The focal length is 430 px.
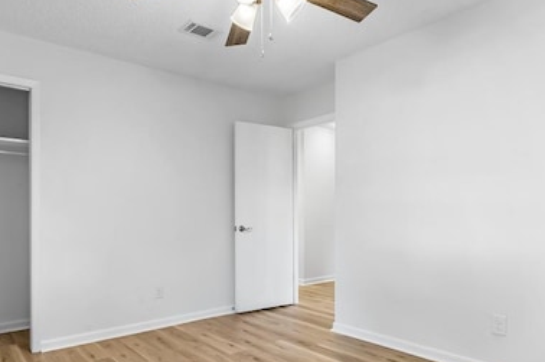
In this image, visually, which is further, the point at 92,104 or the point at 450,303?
the point at 92,104

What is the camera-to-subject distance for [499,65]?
9.62 feet

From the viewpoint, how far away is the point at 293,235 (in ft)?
16.8

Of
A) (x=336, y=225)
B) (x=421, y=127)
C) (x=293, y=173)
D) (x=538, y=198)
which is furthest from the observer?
(x=293, y=173)

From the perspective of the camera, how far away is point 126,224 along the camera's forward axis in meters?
3.88

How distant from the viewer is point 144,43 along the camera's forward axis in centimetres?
354

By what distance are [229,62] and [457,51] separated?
6.47 ft

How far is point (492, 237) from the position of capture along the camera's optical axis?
2.94 meters

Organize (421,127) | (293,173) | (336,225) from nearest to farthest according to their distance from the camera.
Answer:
1. (421,127)
2. (336,225)
3. (293,173)

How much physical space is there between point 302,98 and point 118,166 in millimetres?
2295

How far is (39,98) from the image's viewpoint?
134 inches

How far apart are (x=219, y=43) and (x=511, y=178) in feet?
7.92

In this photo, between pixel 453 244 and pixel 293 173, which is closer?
pixel 453 244

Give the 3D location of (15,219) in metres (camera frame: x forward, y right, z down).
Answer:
(3.87, -2.41, 0.36)

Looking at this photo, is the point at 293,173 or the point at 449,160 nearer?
the point at 449,160

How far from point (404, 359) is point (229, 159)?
2599mm

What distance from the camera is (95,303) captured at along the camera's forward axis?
365 cm

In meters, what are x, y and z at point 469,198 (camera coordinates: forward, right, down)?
(3.08, 1.38, 0.12)

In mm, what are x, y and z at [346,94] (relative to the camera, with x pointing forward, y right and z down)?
(3940, 671, -793)

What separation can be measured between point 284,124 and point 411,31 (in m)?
2.13

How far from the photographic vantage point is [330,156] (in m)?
6.88

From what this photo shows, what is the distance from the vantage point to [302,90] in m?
5.04

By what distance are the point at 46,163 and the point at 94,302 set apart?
49.4 inches
